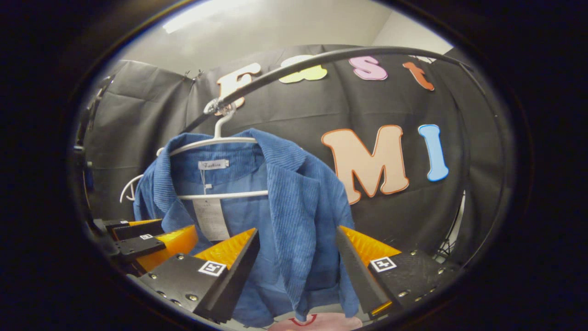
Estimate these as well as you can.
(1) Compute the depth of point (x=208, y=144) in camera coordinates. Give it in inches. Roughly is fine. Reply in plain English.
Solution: The depth of point (x=208, y=144) is 8 inches.
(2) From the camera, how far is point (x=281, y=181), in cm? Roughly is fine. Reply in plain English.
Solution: The range from the camera to point (x=281, y=181) is 18 centimetres.
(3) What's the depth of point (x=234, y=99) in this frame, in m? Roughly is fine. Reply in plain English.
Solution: Seen from the camera, point (x=234, y=99) lies at a depth of 0.20 metres.
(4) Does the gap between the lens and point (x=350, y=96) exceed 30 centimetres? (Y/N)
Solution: Y.
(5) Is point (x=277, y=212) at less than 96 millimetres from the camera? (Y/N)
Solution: N.
